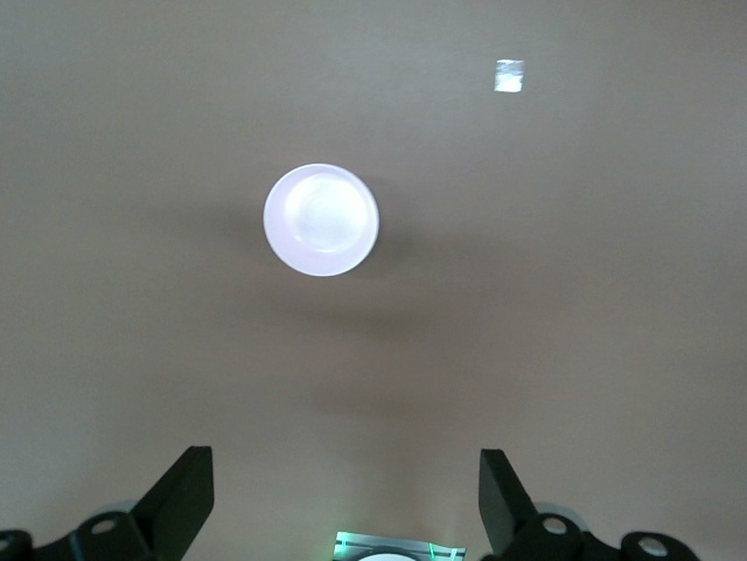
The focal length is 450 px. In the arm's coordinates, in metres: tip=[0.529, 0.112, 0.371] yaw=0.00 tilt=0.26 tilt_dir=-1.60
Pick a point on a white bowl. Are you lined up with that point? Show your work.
White bowl: at (320, 209)
Where the gripper would land: (369, 229)
Error right in the image ≈ -0.056 m
Error up in the image ≈ 0.021 m
Image right, in the arm's axes = (cos(yaw), sin(yaw)) = (cos(0.00), sin(0.00)) = (1.000, 0.000)
Image up, in the arm's axes = (-sin(yaw), cos(yaw)) = (0.000, 1.000)
Move = error right × image right + error up × image up = -0.056 × (1.000, 0.000) + 0.021 × (0.000, 1.000) = (-0.056, 0.021) m
Goal = tip + move = (0.529, 0.112) + (-0.056, 0.021) = (0.473, 0.133) m
Distance to move = √((-0.056)² + 0.021²) = 0.060 m
Lined up (within 0.02 m)? 0.060 ≥ 0.02, so no
